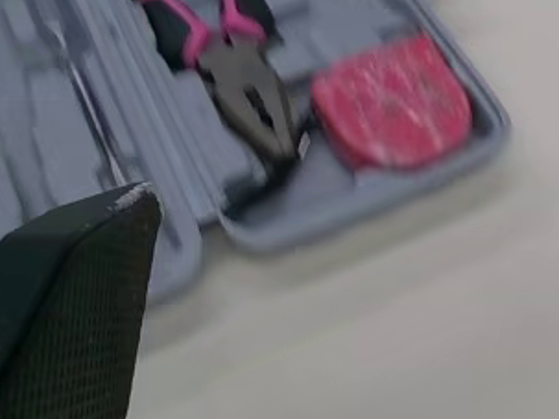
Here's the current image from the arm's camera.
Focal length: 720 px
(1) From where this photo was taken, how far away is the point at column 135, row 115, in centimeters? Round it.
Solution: 27
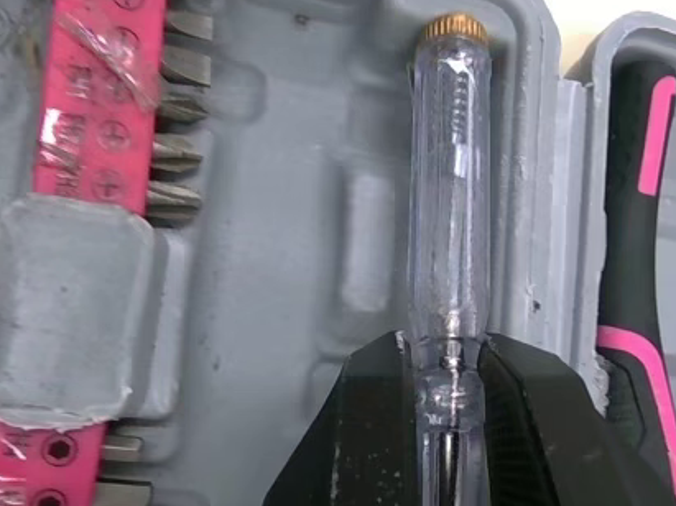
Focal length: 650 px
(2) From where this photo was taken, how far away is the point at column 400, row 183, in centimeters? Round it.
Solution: 12
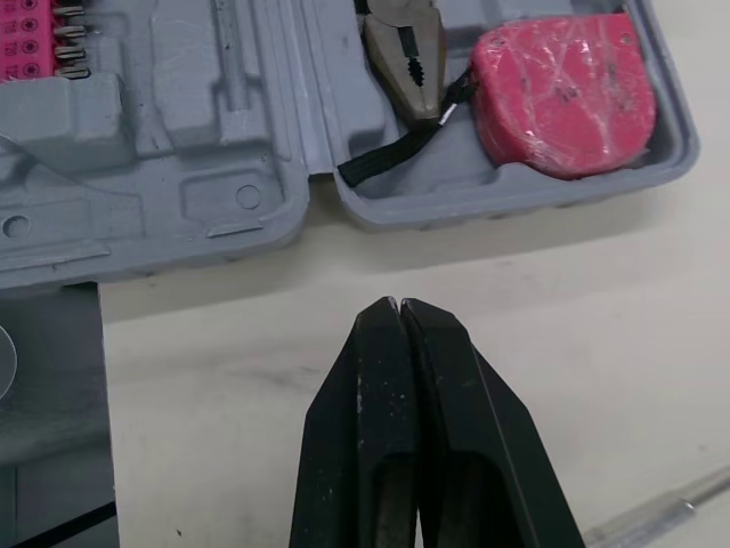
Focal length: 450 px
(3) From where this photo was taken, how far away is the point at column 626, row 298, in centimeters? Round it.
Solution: 15
